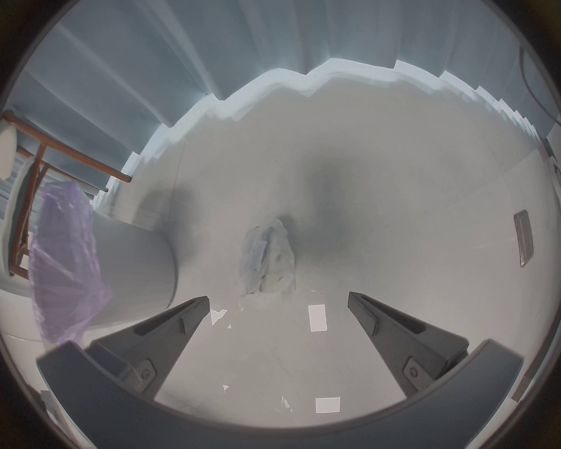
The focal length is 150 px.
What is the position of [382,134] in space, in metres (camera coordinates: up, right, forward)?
(0.158, 0.179, 0.206)

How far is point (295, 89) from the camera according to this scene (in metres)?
0.293

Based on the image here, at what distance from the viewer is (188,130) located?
0.374m

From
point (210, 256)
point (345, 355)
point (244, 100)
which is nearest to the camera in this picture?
point (345, 355)

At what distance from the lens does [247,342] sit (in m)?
0.190

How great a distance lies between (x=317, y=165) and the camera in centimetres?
22.7

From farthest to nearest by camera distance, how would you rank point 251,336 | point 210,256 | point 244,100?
point 244,100 → point 210,256 → point 251,336

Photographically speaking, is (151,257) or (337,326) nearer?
(337,326)

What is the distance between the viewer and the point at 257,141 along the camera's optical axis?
0.913 feet

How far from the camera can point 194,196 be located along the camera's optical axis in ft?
0.941

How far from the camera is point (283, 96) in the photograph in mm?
297

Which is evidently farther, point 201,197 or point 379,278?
point 201,197

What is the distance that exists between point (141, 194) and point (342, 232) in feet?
1.804

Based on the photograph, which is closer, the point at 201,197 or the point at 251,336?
the point at 251,336

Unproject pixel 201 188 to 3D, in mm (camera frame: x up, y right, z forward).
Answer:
(77, -163, 287)

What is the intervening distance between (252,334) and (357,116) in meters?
0.411

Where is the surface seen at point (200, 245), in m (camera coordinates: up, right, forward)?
(-0.036, -0.145, 0.253)

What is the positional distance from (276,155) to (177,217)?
241 mm

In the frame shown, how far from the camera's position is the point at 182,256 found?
0.849 feet

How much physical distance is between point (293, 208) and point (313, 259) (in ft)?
0.259

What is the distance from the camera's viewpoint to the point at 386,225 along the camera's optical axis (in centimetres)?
17.5

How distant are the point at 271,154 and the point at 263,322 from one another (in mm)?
274

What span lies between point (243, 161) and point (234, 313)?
26.8cm
